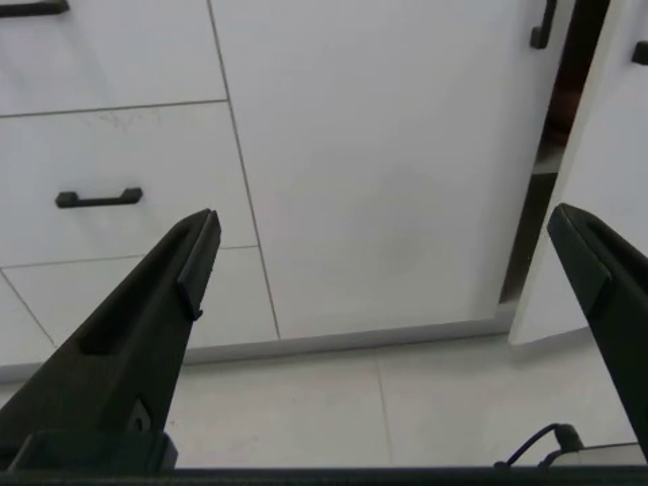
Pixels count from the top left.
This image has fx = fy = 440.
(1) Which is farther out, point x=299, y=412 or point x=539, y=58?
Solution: point x=299, y=412
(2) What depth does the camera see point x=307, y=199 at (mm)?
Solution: 617
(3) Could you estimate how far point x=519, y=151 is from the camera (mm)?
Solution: 582
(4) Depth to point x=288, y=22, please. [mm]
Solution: 482
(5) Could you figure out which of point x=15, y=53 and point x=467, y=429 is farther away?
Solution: point x=467, y=429
